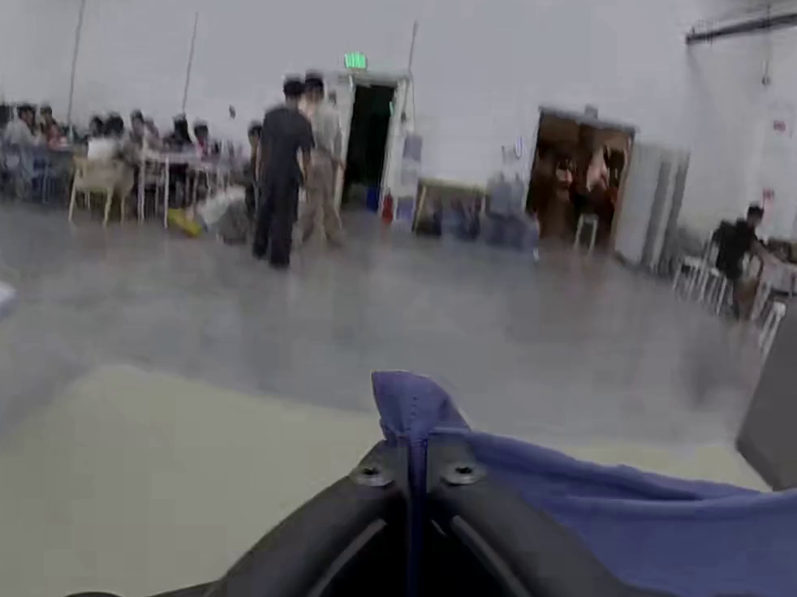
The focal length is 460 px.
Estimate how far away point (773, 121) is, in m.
6.045
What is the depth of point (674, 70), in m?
6.311
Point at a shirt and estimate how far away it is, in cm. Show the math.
Position in the image: (287, 133)
Endpoints: (287, 105), (287, 181)
Span in pixels = 181 - 105 = 76 px
Physical span: about 64.6 cm
Distance from the camera = focal length * physical span / span in pixels = 460 * 64.6 / 76 = 391.0 cm
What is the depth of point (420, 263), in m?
4.924
